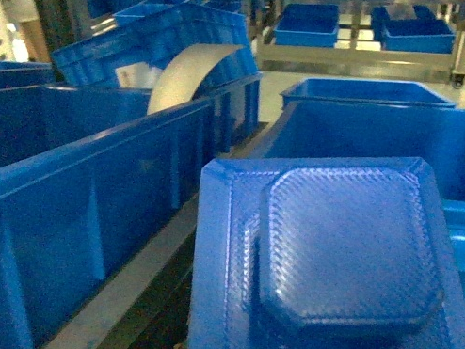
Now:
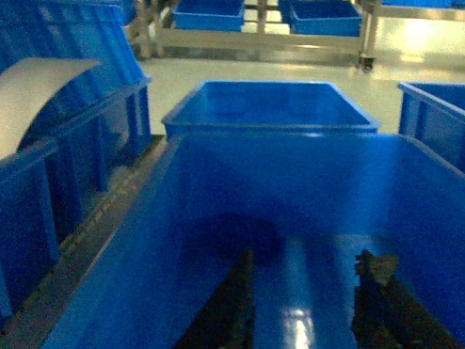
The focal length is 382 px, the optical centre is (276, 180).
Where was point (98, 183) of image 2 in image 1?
[223, 147]
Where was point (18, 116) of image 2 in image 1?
[191, 78]
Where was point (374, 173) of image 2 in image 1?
[448, 141]
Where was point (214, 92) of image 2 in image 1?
[314, 86]
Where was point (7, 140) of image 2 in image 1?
[185, 91]
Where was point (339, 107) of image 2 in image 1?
[423, 99]
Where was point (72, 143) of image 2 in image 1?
[215, 108]
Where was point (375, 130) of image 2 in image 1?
[452, 106]
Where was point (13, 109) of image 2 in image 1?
[188, 74]
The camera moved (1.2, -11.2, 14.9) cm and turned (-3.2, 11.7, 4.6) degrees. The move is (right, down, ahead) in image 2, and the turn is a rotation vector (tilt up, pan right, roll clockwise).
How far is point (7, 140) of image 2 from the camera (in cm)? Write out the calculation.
In image 1: (185, 91)
Lens distortion: small
With the camera's turn undone = (185, 91) rotated by (3.2, -11.7, -4.6) degrees = (86, 72)
Parallax in x = 86 − 7 = 79 px
Pixels from centre = 86 − 276 = -190 px
Depth = (focal length × move right − pixels from centre × move ahead) / parallax = (382 × 1.2 − (-190) × 14.9) / 79 = (458.4 − (-2831)) / 79 = 3289.4 / 79 = 41.6 cm
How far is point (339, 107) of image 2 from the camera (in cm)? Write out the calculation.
In image 1: (423, 99)
Lens distortion: small
With the camera's turn undone = (423, 99) rotated by (3.2, -11.7, -4.6) degrees = (333, 73)
Parallax in y = 73 − 107 = -34 px
Pixels from centre = 73 − 180 = -107 px
Depth = (focal length × move down − pixels from centre × move ahead) / parallax = (382 × (-11.2) − (-107) × 14.9) / (-34) = (-4278.4 − (-1594.3)) / (-34) = -2684.1 / (-34) = 78.9 cm
